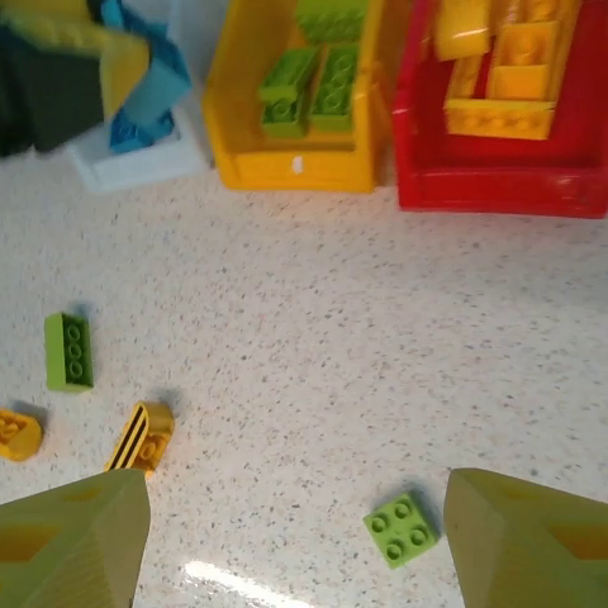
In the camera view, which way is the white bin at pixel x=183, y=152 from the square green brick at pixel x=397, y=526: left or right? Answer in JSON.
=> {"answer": "left"}
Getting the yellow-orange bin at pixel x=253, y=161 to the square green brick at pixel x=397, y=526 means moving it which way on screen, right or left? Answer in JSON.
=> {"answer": "right"}
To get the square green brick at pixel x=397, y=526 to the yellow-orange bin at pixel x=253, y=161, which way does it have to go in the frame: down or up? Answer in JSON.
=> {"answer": "up"}
